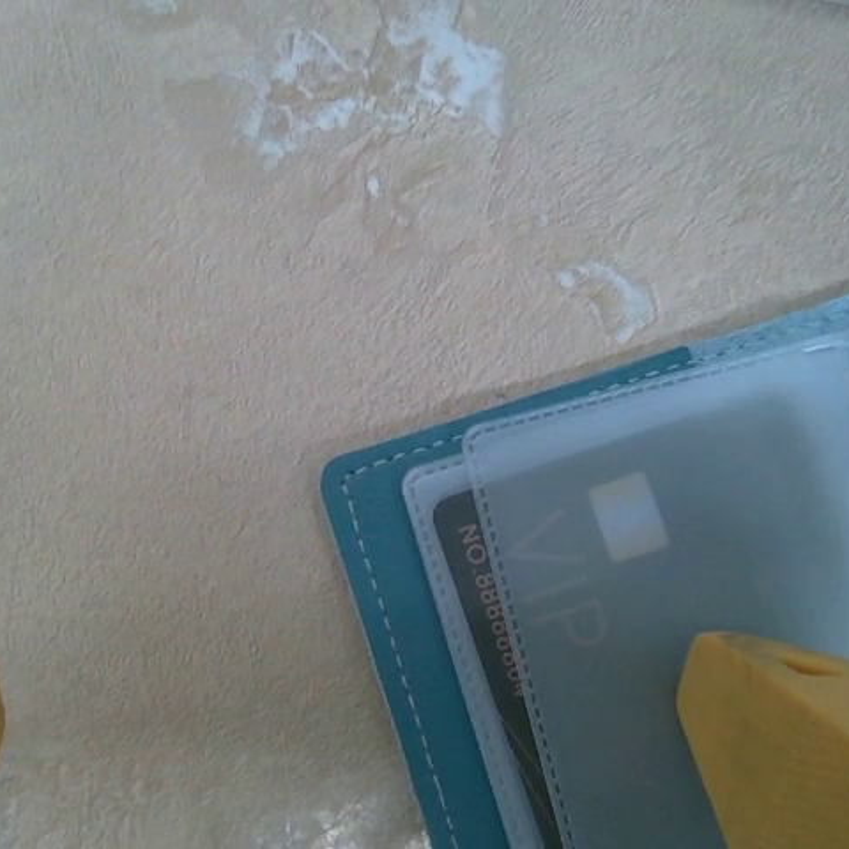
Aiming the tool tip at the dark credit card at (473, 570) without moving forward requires 0.8 inches right and 0.3 inches up.
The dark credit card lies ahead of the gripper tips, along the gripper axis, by 0.4 inches.
